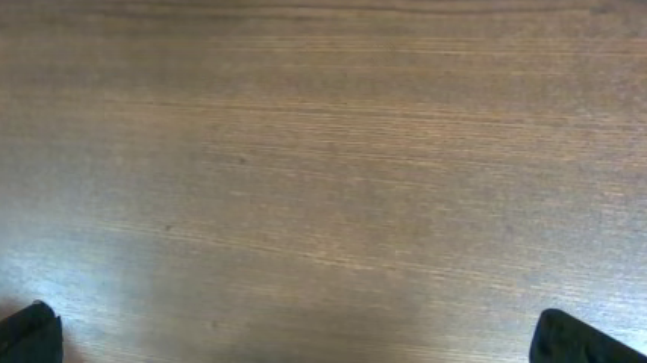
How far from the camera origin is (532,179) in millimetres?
324

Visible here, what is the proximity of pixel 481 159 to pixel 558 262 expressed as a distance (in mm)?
79

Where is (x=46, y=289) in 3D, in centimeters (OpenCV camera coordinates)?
(-23.1, 9.0, 40.0)

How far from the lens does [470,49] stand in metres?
0.331

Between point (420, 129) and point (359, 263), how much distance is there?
0.333ft

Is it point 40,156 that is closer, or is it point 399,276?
point 399,276

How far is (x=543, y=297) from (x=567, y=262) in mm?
27

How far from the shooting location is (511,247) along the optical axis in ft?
1.073

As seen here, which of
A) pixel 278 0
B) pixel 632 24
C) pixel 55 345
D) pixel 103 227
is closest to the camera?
pixel 55 345

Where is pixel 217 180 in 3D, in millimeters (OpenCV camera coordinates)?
(-80, -1, 368)

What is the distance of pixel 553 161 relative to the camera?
0.321 m

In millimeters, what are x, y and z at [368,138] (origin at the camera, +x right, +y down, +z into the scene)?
(31, -30, 345)

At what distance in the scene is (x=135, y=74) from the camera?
15.07 inches

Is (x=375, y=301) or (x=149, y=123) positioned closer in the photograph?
(x=375, y=301)

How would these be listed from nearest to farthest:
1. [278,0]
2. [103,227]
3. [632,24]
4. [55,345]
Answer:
[55,345] → [632,24] → [278,0] → [103,227]

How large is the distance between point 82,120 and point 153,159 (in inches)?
2.96

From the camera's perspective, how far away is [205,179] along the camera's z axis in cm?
37.0

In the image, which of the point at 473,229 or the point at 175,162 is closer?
the point at 473,229

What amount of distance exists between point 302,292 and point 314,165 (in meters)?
0.091

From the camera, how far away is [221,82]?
367mm

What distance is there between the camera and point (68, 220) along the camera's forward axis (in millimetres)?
395

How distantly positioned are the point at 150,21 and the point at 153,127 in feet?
0.282

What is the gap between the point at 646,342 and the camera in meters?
0.312
